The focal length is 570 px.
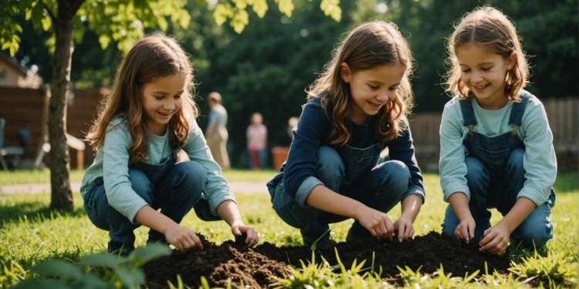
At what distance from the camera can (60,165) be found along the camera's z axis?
473 centimetres

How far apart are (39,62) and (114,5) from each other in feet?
80.4

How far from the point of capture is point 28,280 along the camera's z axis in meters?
1.48

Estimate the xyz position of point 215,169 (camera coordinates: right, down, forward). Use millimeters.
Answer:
(-417, 142, 3168)

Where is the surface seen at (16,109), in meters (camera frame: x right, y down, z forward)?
(-6.79, -0.88, 14.09)

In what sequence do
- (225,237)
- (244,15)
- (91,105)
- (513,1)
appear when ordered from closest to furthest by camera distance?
(225,237) → (244,15) → (91,105) → (513,1)

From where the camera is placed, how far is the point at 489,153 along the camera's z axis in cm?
317

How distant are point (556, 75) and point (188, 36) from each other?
17.0 m

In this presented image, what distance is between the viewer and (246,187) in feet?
28.1

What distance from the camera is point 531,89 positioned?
18938 millimetres

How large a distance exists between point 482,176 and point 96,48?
25.0 m

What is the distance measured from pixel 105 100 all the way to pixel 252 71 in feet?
74.6

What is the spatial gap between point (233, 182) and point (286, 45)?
18.1 metres

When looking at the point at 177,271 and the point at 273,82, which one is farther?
the point at 273,82

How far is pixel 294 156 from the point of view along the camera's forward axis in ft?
9.41

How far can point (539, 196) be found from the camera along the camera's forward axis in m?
2.82

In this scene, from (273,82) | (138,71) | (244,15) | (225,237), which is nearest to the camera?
(138,71)

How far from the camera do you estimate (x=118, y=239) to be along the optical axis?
288cm

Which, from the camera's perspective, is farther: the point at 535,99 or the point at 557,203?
the point at 557,203

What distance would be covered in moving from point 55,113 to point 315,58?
21827 millimetres

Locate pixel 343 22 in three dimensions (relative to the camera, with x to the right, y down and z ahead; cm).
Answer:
(257, -576, 2675)

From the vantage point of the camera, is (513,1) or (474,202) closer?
(474,202)

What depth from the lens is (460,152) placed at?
10.3 feet
